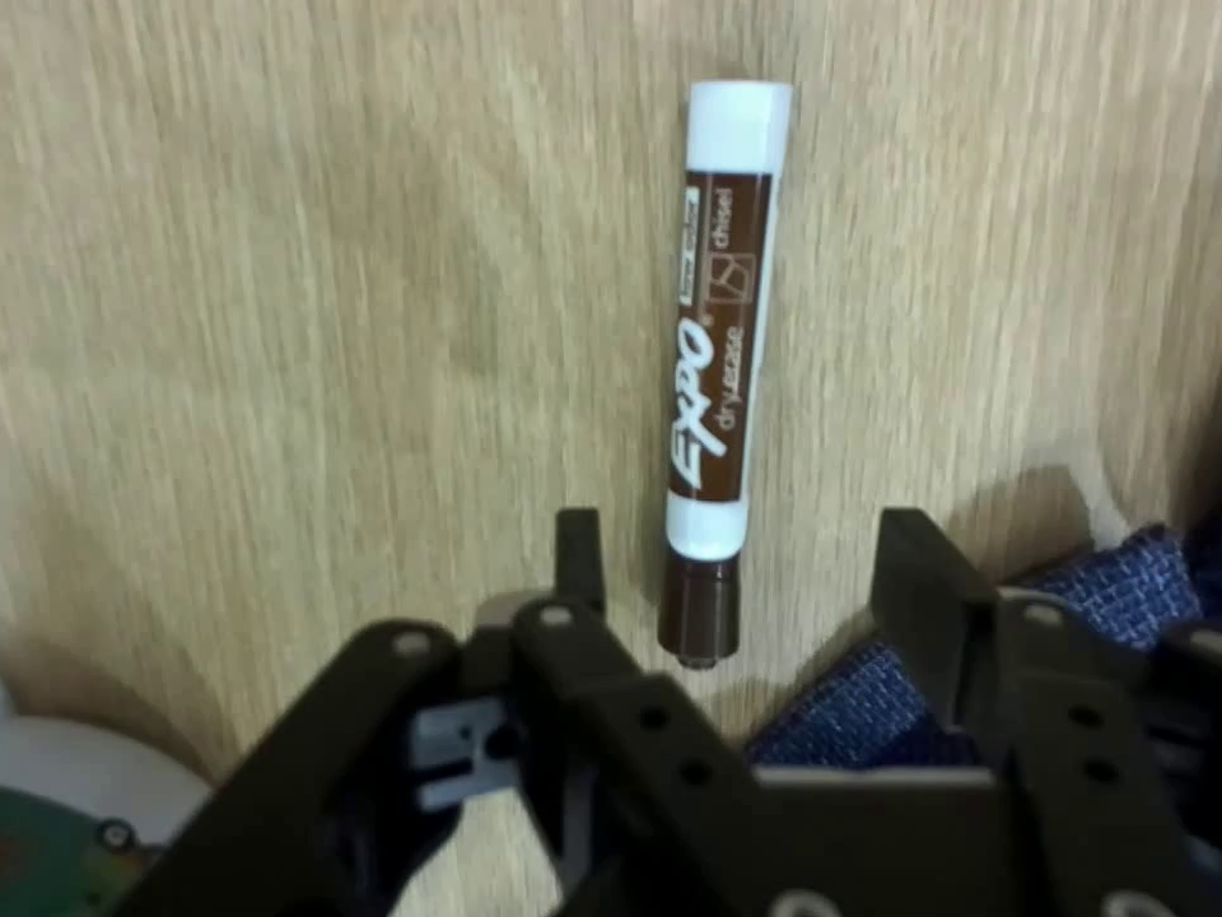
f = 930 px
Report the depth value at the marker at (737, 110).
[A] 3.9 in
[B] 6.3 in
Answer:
[B]
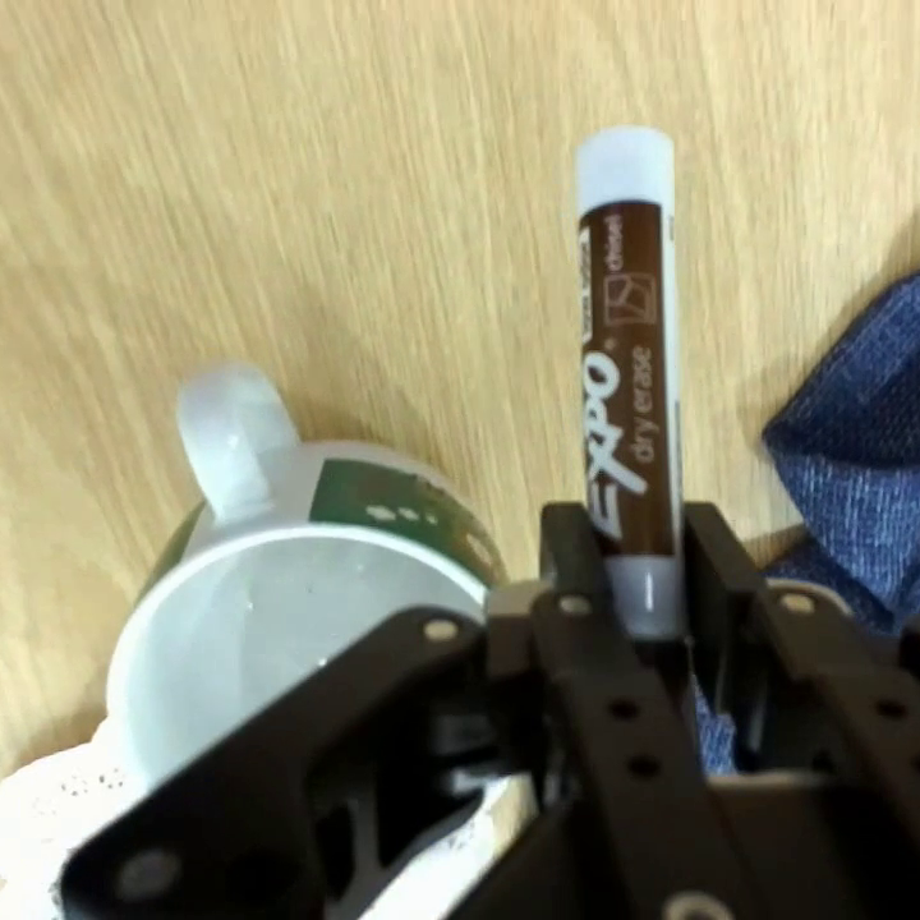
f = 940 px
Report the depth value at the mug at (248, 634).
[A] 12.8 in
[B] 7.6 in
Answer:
[A]
